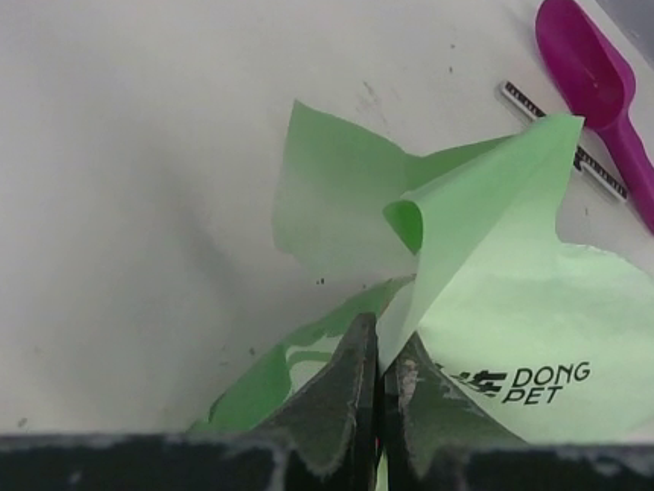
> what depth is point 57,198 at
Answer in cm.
around 37.5 cm
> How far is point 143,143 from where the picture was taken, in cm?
around 39.8 cm
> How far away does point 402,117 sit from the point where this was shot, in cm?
around 45.9 cm
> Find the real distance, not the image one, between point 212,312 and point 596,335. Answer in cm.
around 25.2 cm
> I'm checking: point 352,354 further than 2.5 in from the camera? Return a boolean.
true
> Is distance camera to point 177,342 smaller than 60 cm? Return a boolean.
true
